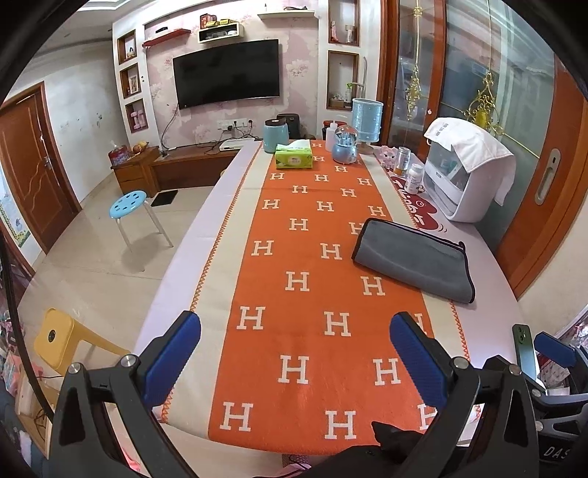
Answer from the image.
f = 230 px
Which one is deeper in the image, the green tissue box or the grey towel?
The green tissue box

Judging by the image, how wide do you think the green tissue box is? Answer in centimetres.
13.3 cm

